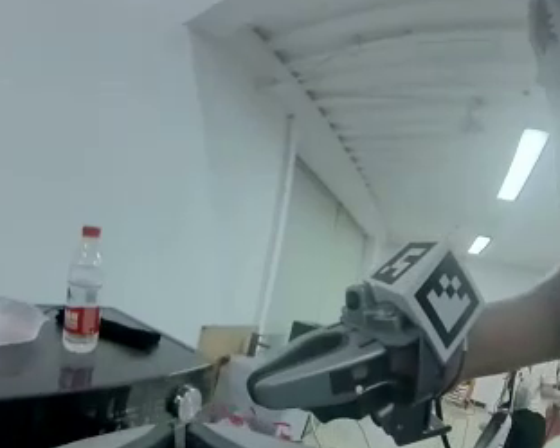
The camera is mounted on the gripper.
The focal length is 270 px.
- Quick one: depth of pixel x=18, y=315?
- 11.6 in
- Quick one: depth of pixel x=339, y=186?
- 135.0 in
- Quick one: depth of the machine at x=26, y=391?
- 7.1 in
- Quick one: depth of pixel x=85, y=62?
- 34.5 in
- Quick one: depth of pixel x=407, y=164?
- 120.7 in
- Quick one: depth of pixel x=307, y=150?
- 104.9 in
